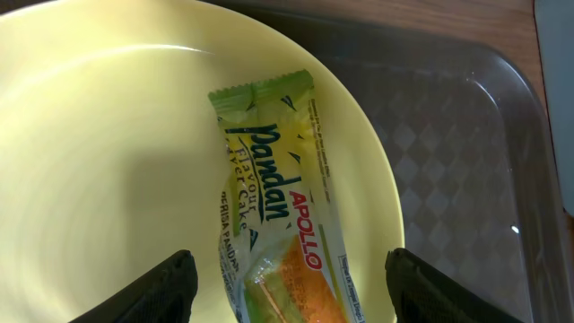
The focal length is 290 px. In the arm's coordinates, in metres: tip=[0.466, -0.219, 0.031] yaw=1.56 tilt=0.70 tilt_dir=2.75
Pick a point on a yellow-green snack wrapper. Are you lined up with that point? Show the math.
Yellow-green snack wrapper: at (288, 281)
Where the gripper would land if lowered vertically: (271, 257)
Offset right in the image ≈ 0.006 m
Offset up in the image ≈ -0.009 m
Image right, in the arm's axes = (cos(yaw), sin(yaw)) = (cos(1.56), sin(1.56)) = (0.011, 1.000)
Image up, in the arm's axes = (-sin(yaw), cos(yaw)) = (-1.000, 0.011)
Move = offset right × image right + offset up × image up = 0.006 × (0.011, 1.000) + (-0.009) × (-1.000, 0.011) = (0.009, 0.006) m
Target = tip + move = (0.466, -0.219) + (0.009, 0.006) = (0.475, -0.213) m
Length of the move = √(0.009² + 0.006²) = 0.011 m
Lined up (within 0.02 m)? 0.011 < 0.02, so yes
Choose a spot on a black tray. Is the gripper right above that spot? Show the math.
Black tray: at (447, 99)
Where the gripper would land if lowered vertically: (271, 257)
Offset right in the image ≈ 0.107 m
Offset up in the image ≈ 0.084 m
Image right, in the arm's axes = (cos(yaw), sin(yaw)) = (cos(1.56), sin(1.56)) = (0.011, 1.000)
Image up, in the arm's axes = (-sin(yaw), cos(yaw)) = (-1.000, 0.011)
Move = offset right × image right + offset up × image up = 0.107 × (0.011, 1.000) + 0.084 × (-1.000, 0.011) = (-0.083, 0.108) m
Target = tip + move = (0.466, -0.219) + (-0.083, 0.108) = (0.383, -0.111) m
Length of the move = √((-0.083)² + 0.108²) = 0.136 m
Lined up (within 0.02 m)? 0.136 ≥ 0.02, so no
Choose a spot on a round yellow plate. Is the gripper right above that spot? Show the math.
Round yellow plate: at (114, 64)
Where the gripper would land if lowered vertically: (271, 257)
Offset right in the image ≈ -0.064 m
Offset up in the image ≈ 0.073 m
Image right, in the arm's axes = (cos(yaw), sin(yaw)) = (cos(1.56), sin(1.56)) = (0.011, 1.000)
Image up, in the arm's axes = (-sin(yaw), cos(yaw)) = (-1.000, 0.011)
Move = offset right × image right + offset up × image up = -0.064 × (0.011, 1.000) + 0.073 × (-1.000, 0.011) = (-0.074, -0.063) m
Target = tip + move = (0.466, -0.219) + (-0.074, -0.063) = (0.392, -0.282) m
Length of the move = √((-0.074)² + (-0.063)²) = 0.097 m
Lined up (within 0.02 m)? 0.097 ≥ 0.02, so no
